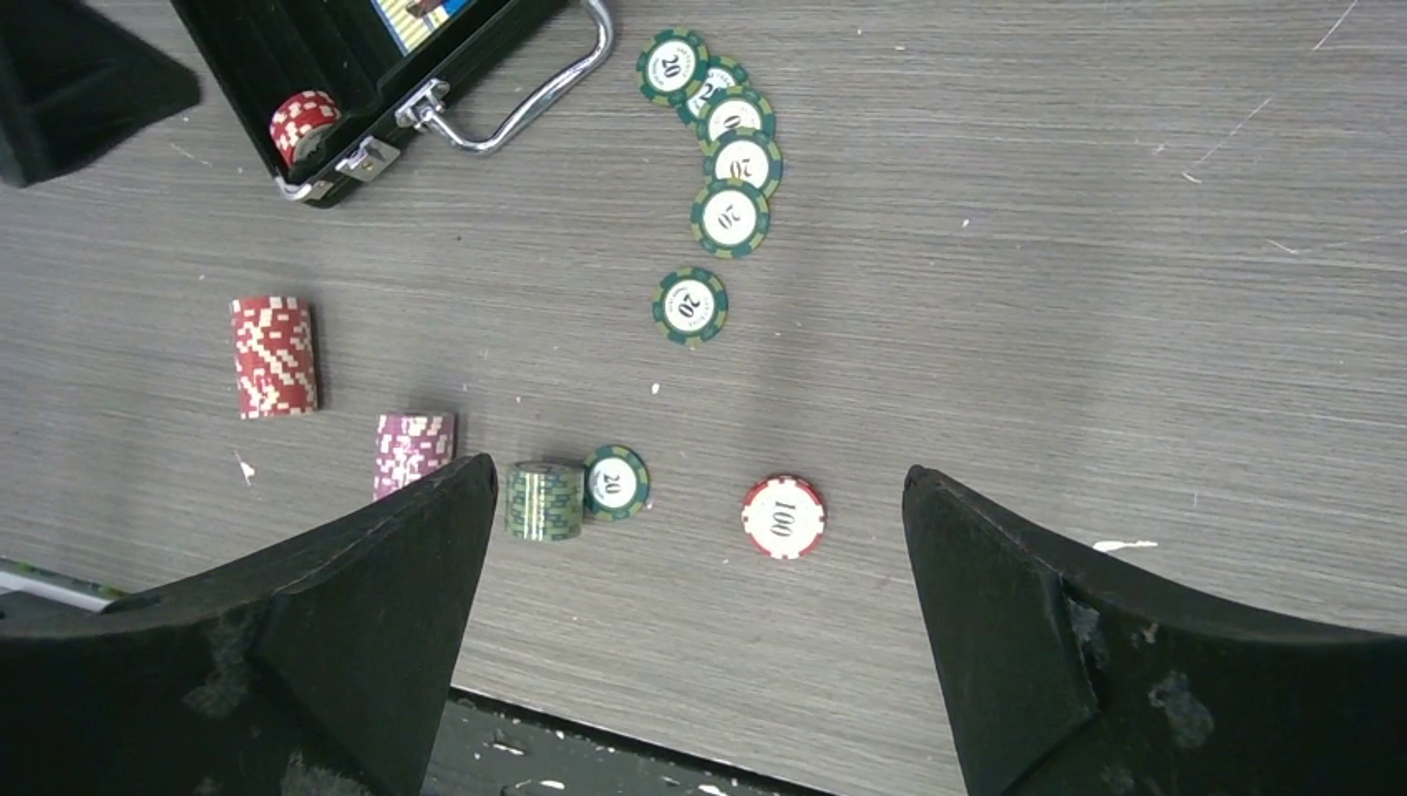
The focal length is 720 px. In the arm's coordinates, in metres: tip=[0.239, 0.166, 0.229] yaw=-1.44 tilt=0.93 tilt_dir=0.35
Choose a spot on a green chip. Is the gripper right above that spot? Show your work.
Green chip: pixel (671, 67)
Spot straight below the gripper: (822, 441)
Error right in the picture ≈ -0.077 m
Error up in the picture ≈ 0.193 m
Picture right, in the arm's axes = (cos(yaw), sin(yaw)) = (cos(-1.44), sin(-1.44)) = (0.130, -0.991)
Picture up, in the arm's axes = (-sin(yaw), cos(yaw)) = (0.991, 0.130)
Move = error right * picture right + error up * picture up = -0.077 * (0.130, -0.991) + 0.193 * (0.991, 0.130) = (0.181, 0.101) m
Target = tip + move = (0.239, 0.166) + (0.181, 0.101) = (0.420, 0.267) m
Length of the move = sqrt(0.181^2 + 0.101^2) = 0.207 m
Lined up (within 0.02 m)? 0.207 >= 0.02, so no
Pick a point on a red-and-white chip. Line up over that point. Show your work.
Red-and-white chip: pixel (783, 506)
Spot straight below the gripper: (822, 441)
Error right in the picture ≈ -0.018 m
Error up in the picture ≈ -0.032 m
Picture right, in the arm's axes = (cos(yaw), sin(yaw)) = (cos(-1.44), sin(-1.44)) = (0.130, -0.991)
Picture up, in the arm's axes = (-sin(yaw), cos(yaw)) = (0.991, 0.130)
Move = error right * picture right + error up * picture up = -0.018 * (0.130, -0.991) + (-0.032) * (0.991, 0.130) = (-0.034, 0.014) m
Target = tip + move = (0.239, 0.166) + (-0.034, 0.014) = (0.205, 0.180) m
Length of the move = sqrt((-0.034)^2 + 0.014^2) = 0.037 m
Lined up before the move (within 0.02 m)? 0.037 >= 0.02, so no
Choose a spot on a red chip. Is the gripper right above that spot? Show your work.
Red chip: pixel (306, 116)
Spot straight below the gripper: (822, 441)
Error right in the picture ≈ -0.267 m
Error up in the picture ≈ 0.171 m
Picture right, in the arm's axes = (cos(yaw), sin(yaw)) = (cos(-1.44), sin(-1.44)) = (0.130, -0.991)
Picture up, in the arm's axes = (-sin(yaw), cos(yaw)) = (0.991, 0.130)
Move = error right * picture right + error up * picture up = -0.267 * (0.130, -0.991) + 0.171 * (0.991, 0.130) = (0.135, 0.287) m
Target = tip + move = (0.239, 0.166) + (0.135, 0.287) = (0.374, 0.453) m
Length of the move = sqrt(0.135^2 + 0.287^2) = 0.317 m
Lined up (within 0.02 m)? 0.317 >= 0.02, so no
